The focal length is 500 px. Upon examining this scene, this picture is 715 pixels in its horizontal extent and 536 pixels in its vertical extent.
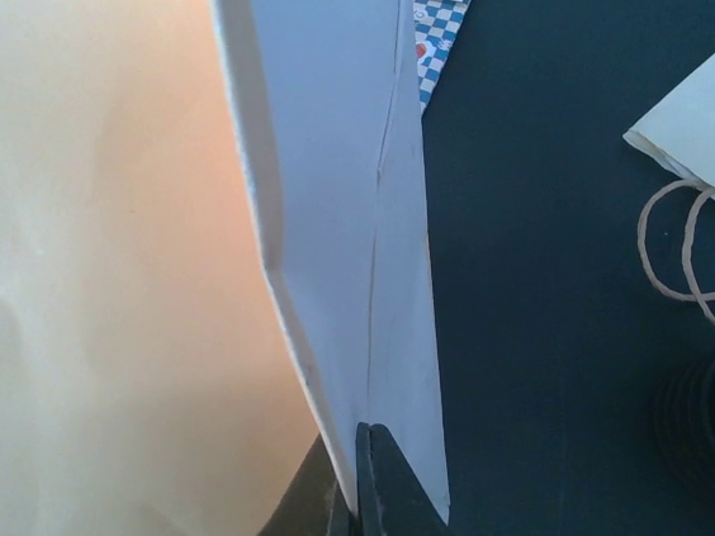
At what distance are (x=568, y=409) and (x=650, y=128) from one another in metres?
0.22

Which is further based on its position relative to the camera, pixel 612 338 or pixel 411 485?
pixel 612 338

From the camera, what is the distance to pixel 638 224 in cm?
32.1

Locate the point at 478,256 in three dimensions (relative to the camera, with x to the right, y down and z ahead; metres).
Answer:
(0.084, -0.008, 0.348)

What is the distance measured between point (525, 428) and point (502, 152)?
0.669ft

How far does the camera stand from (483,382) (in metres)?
0.31

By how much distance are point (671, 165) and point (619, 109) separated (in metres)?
0.06

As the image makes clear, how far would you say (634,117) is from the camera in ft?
1.29

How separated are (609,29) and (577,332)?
282mm

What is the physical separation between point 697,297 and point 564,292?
8.0cm

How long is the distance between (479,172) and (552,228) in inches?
2.63

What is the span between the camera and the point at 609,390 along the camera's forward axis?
30.5 centimetres

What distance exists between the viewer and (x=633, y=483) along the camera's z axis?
0.28 m

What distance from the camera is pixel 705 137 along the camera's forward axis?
1.189 ft

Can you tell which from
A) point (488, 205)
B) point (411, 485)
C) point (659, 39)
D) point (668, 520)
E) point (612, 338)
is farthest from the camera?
point (659, 39)

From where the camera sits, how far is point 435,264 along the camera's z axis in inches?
13.67

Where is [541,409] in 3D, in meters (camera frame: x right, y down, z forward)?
(0.112, 0.086, 0.302)

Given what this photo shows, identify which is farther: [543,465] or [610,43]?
[610,43]

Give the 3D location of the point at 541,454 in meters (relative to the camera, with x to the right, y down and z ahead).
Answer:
(0.108, 0.109, 0.291)

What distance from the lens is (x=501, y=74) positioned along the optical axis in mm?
418

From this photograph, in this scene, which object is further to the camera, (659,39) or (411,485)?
(659,39)

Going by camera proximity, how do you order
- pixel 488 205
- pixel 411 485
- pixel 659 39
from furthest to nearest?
pixel 659 39
pixel 488 205
pixel 411 485

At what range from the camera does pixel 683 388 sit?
0.893 ft
